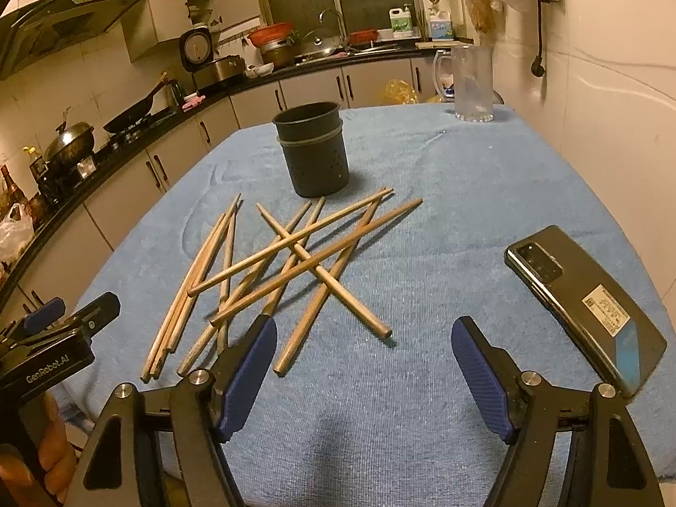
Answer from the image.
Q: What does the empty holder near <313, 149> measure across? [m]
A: 0.071 meters, roughly.
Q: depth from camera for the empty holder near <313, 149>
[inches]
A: About 12.0 inches.
